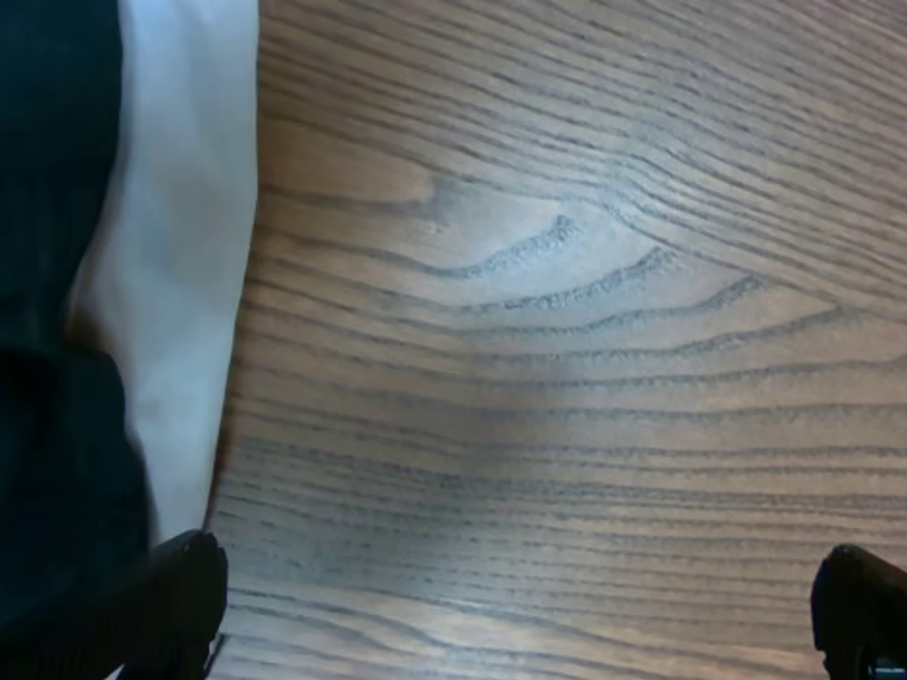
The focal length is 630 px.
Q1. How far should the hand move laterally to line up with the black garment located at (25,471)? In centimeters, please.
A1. Just about 10.6 centimeters to the left.

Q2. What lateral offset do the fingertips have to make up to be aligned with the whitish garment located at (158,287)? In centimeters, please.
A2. It comes to 8.1 centimeters to the left.

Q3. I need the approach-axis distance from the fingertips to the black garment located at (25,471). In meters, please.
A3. Approximately 0.036 meters.

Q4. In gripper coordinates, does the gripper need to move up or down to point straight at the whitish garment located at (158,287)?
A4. Shift up.

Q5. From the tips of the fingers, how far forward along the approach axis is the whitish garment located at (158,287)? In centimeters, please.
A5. 5.9 centimeters along the approach axis.

